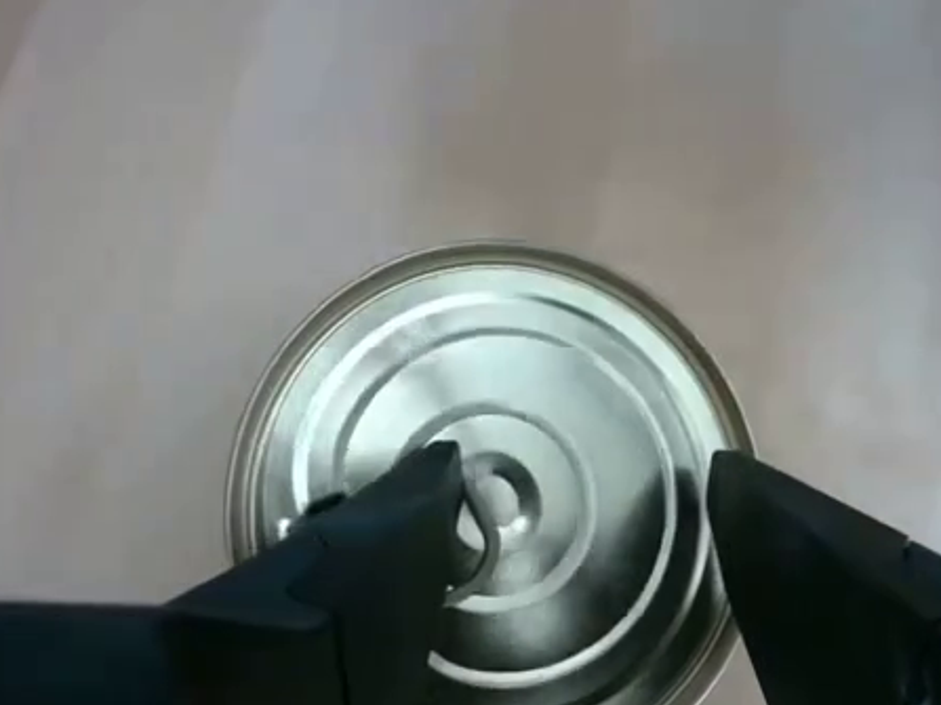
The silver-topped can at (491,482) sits 0.014 meters from the gripper's fingertips.
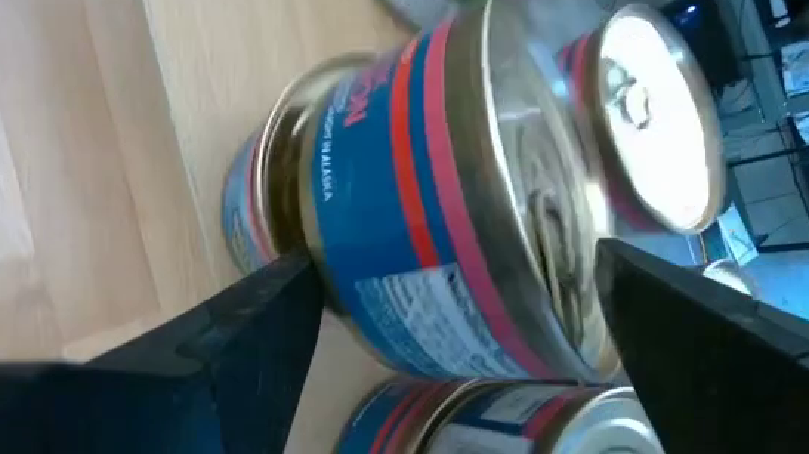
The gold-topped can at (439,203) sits 0.033 meters from the gripper's fingertips.
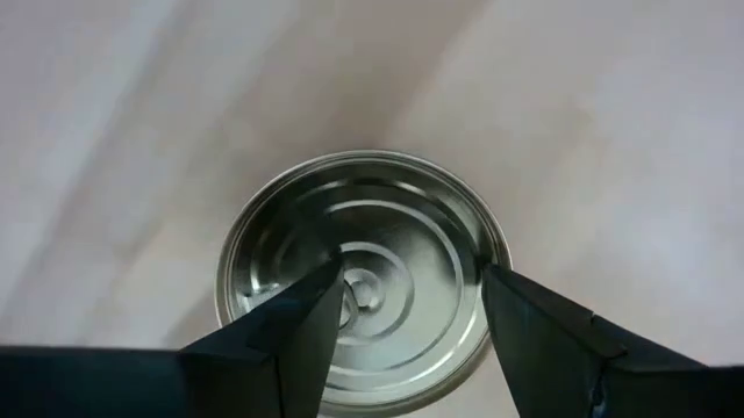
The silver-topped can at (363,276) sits 0.017 meters from the gripper's fingertips.
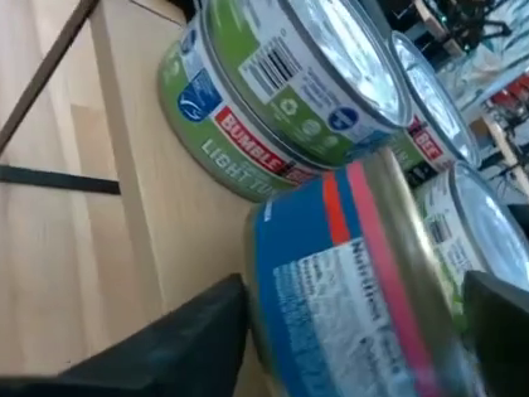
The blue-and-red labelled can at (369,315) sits 0.018 meters from the gripper's fingertips.
